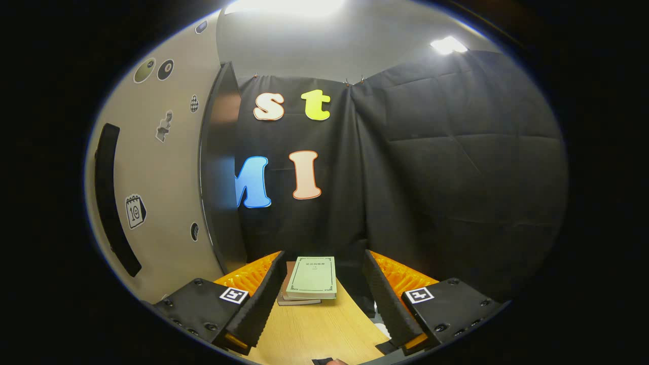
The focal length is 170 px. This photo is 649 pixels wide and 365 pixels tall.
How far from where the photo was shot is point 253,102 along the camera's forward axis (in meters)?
0.81

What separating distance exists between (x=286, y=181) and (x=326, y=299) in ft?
2.27

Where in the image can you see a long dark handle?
(109, 197)

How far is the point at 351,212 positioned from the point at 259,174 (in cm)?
57.0

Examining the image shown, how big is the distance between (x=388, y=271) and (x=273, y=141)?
90.1 centimetres

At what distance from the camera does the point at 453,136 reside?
0.51 m

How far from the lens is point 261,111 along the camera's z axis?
0.83 metres

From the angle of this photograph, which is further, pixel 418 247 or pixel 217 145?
pixel 418 247

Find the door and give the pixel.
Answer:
(157, 167)

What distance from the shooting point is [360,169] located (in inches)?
35.92

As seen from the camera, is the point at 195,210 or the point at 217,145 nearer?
the point at 195,210

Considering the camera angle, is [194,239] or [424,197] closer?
[194,239]

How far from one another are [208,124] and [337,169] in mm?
739

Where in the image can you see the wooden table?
(319,334)

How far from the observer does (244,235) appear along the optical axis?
2.604 feet

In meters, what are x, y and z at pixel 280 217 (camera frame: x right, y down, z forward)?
(-0.253, 0.197, 0.871)

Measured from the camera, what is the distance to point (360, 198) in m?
0.92

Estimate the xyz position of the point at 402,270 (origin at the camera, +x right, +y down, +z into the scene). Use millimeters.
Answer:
(59, 72, 97)

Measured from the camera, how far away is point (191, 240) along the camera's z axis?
23.2 centimetres

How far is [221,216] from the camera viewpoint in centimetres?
41.6
